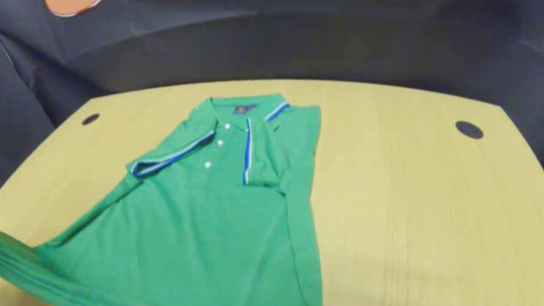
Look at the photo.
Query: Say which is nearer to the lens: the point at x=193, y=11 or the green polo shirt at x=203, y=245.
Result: The closer one is the green polo shirt at x=203, y=245.
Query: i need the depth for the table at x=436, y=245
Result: The depth is 259 mm.
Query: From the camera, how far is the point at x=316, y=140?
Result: Roughly 428 mm.
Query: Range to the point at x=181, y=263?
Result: Somewhere near 268 mm.
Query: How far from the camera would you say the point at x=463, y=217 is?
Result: It's 284 mm away.
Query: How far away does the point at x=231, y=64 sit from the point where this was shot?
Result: 638 mm from the camera.
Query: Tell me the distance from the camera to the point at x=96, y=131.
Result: I'd say 582 mm.
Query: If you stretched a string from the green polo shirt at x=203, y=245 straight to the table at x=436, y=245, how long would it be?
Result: Somewhere around 258 mm.
